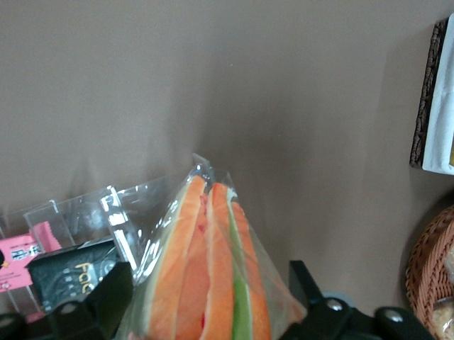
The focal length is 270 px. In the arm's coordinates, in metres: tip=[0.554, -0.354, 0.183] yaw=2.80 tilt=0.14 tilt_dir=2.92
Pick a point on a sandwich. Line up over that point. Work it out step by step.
Sandwich: at (213, 284)
Going straight down, the gripper lands at: (212, 264)
Offset right in the image ≈ -0.001 m
Offset up in the image ≈ -0.001 m
Image right, in the arm's axes = (cos(yaw), sin(yaw)) = (cos(2.80), sin(2.80)) = (-0.942, 0.335)
Image up, in the arm's axes = (-sin(yaw), cos(yaw)) = (-0.335, -0.942)
Move = offset right × image right + offset up × image up = -0.001 × (-0.942, 0.335) + (-0.001) × (-0.335, -0.942) = (0.001, 0.001) m
Goal = tip + move = (0.554, -0.354) + (0.001, 0.001) = (0.555, -0.353) m
Length of the move = √(0.001² + 0.001²) = 0.001 m
Lined up already (within 0.02 m)? 0.001 < 0.02, so yes
